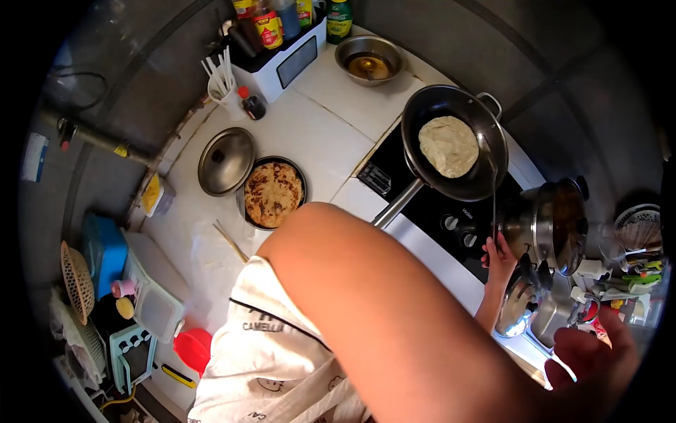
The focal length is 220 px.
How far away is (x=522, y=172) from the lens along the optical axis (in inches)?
25.46

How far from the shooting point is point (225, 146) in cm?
57.0

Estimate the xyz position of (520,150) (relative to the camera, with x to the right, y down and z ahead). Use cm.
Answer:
(63.2, -22.2, 57.8)

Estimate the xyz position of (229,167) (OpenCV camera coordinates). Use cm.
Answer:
(-34.8, -12.8, 56.0)

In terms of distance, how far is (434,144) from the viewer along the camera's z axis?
1.859ft

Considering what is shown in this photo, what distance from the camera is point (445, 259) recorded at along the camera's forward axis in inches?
21.78

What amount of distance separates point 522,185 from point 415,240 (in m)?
0.55

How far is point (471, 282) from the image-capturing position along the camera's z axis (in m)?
0.55

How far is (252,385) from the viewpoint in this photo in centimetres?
8.8

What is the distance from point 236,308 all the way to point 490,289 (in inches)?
16.48

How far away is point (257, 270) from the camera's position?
128mm

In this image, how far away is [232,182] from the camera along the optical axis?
56.4 centimetres

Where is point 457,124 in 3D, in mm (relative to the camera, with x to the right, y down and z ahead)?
(340, -267, 567)

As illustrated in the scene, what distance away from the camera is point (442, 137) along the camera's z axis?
568 millimetres
